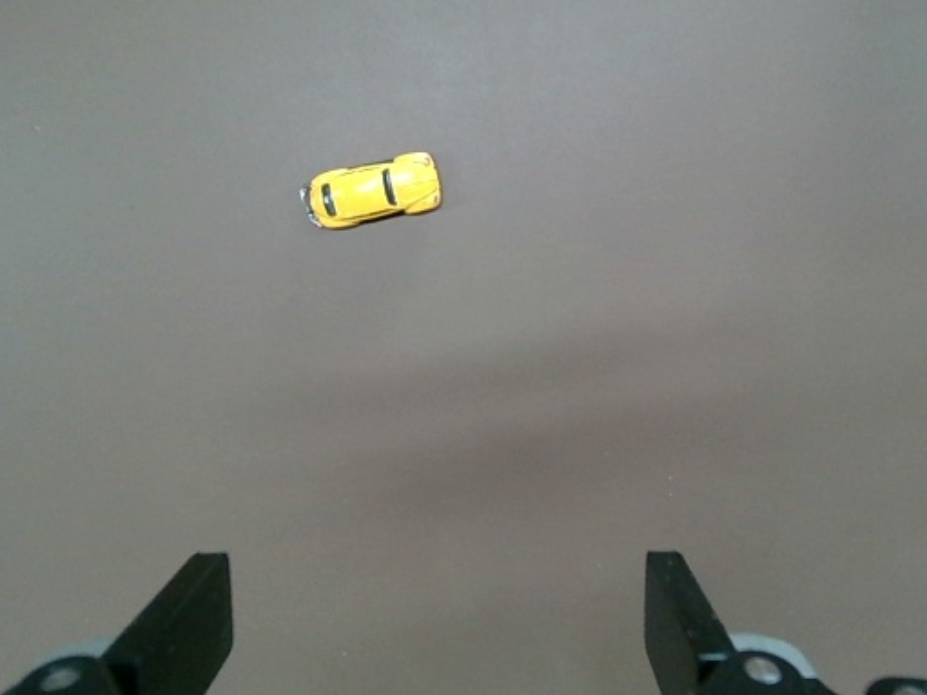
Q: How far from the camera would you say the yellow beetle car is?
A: Roughly 21.8 in
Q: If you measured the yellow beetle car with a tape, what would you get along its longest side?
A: Roughly 4.3 in
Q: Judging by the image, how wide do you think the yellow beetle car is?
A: Roughly 1.7 in
